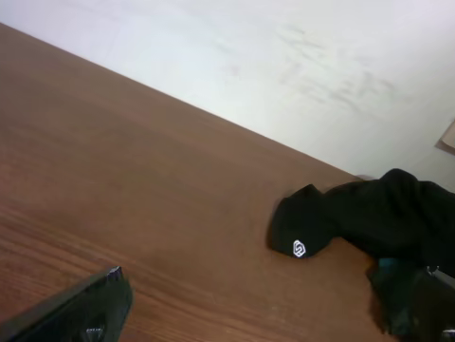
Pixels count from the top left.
Question: How much lateral travel brings the tool tip in line with the dark garment near column 408, row 221, in inches? Leave out the unit. Count left as positive.
Answer: -7.6

Question: How much more forward travel do the fingers need to be level with the dark garment near column 408, row 221, in inches? Leave out the unit.
Answer: 11.5

